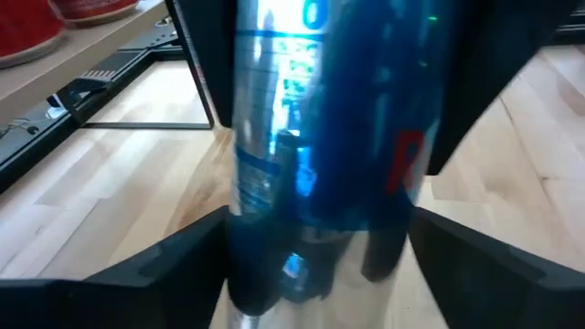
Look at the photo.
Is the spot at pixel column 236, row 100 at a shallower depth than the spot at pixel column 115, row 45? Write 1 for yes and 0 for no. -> 1
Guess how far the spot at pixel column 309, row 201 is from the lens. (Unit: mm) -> 62
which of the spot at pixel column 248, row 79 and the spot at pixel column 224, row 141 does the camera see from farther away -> spot at pixel column 224, row 141
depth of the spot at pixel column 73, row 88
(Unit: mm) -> 435
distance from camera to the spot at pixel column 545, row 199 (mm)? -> 238
